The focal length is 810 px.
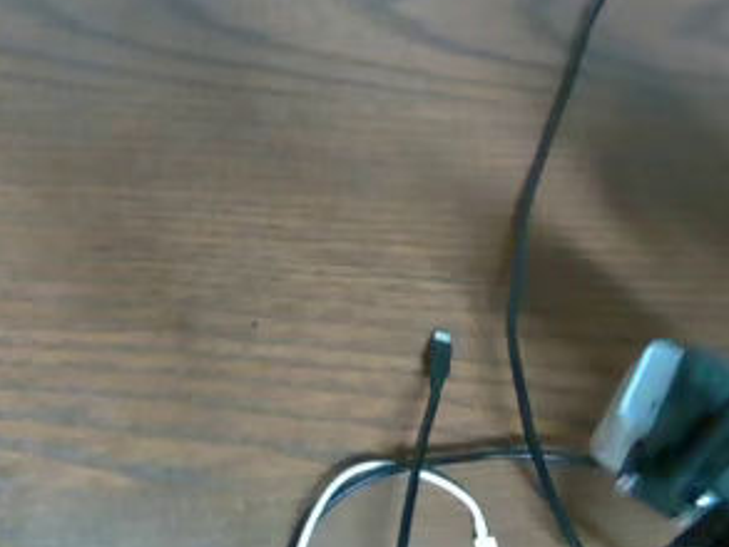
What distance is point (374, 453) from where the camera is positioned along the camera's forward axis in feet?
1.243

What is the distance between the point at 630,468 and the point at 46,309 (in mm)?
252

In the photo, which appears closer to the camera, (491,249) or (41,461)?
(41,461)

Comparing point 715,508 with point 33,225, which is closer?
point 715,508

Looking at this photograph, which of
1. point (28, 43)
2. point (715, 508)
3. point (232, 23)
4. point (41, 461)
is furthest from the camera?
point (232, 23)

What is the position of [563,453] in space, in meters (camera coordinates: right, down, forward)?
(0.096, 0.088, 0.403)

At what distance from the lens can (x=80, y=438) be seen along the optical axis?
34.5 cm

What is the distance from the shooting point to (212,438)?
1.182ft

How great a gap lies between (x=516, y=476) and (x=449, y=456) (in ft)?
0.114

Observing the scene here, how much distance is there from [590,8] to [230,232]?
25.3cm

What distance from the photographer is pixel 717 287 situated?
0.455 m

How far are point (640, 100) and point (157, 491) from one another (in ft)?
1.108

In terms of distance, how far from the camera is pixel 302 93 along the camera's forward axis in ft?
1.384

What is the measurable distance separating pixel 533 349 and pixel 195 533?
189mm

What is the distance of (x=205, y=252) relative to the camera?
0.384 m

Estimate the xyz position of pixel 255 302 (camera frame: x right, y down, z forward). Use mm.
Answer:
(-53, 14, 384)

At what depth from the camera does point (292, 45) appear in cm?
42.8

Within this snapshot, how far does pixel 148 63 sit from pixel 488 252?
0.198 m

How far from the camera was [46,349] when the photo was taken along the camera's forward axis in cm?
35.1

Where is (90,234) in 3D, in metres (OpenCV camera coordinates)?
(-0.130, -0.018, 0.371)

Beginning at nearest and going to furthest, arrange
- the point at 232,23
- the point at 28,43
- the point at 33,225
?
1. the point at 33,225
2. the point at 28,43
3. the point at 232,23

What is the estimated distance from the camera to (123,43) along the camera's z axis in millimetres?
403

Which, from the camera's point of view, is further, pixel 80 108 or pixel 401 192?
pixel 401 192
